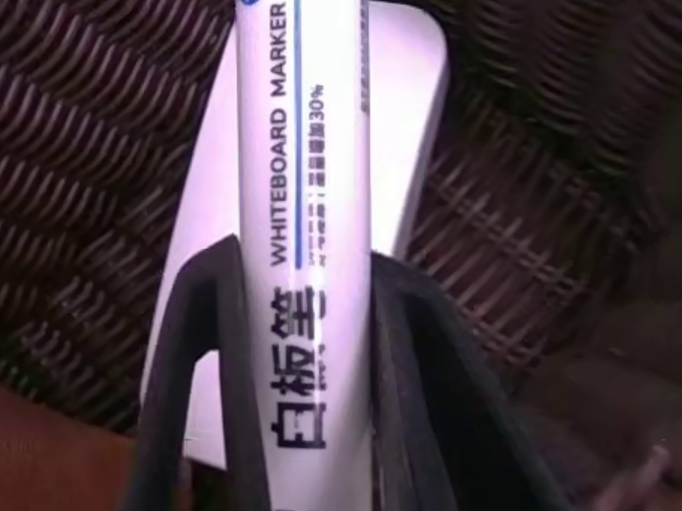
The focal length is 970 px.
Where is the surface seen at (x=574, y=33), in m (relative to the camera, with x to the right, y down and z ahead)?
(0.051, -0.049, 0.227)

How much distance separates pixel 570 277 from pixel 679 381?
7.4cm

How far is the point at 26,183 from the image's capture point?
10.66 inches

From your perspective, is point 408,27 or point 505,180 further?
point 505,180

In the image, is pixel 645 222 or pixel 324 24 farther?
pixel 645 222

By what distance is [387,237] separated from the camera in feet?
0.783

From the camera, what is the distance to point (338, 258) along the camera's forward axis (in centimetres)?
14.3

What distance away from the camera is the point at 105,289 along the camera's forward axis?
30.7 cm

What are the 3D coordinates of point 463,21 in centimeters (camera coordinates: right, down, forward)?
(3.2, -6.2, 26.6)

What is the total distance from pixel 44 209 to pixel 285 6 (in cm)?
16.2

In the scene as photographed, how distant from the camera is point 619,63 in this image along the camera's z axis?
0.731 ft

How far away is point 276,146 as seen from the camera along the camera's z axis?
0.143m

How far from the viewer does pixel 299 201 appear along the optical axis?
5.60 inches

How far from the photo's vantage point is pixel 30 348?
0.308 meters

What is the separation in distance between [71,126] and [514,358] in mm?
141

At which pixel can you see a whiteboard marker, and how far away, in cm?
(302,146), 14.2 cm

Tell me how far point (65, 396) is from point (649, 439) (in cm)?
19.3

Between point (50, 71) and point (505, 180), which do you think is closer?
point (50, 71)
